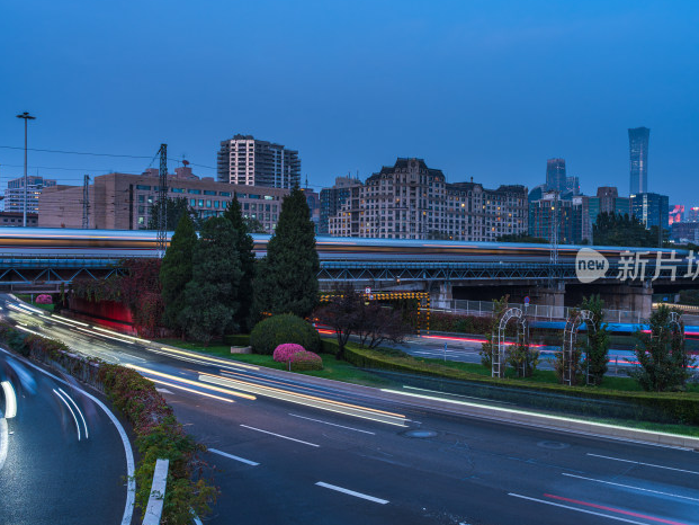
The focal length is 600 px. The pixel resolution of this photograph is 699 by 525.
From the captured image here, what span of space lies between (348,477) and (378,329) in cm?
2202

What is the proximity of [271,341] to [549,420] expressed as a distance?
2251 centimetres

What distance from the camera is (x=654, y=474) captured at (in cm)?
1588

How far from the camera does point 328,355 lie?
41787 mm

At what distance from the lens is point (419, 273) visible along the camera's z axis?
6784cm

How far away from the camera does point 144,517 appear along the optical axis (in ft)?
29.9

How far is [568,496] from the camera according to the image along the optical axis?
1424 centimetres

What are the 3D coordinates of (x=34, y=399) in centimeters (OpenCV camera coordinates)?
(-1323, 576, 2578)

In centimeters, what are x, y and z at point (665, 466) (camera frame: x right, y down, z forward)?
(898, 581, 1664)

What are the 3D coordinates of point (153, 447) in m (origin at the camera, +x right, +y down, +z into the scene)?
(-4.09, 3.88, 12.72)

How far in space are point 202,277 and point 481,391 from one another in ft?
81.9

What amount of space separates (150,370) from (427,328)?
29.2m

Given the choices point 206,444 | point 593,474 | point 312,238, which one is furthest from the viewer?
point 312,238

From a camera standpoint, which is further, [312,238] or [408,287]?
[408,287]

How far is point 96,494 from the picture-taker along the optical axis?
14062 mm

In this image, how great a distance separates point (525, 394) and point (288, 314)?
20769 millimetres

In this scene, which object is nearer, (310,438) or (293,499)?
(293,499)

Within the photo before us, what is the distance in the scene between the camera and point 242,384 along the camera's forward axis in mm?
30791

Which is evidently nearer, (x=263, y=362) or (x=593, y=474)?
(x=593, y=474)

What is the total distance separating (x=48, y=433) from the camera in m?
20.2

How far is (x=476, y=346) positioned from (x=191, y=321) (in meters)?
22.0

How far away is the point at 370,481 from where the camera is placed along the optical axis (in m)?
15.6

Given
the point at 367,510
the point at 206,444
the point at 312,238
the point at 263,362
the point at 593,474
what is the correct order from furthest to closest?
1. the point at 312,238
2. the point at 263,362
3. the point at 206,444
4. the point at 593,474
5. the point at 367,510
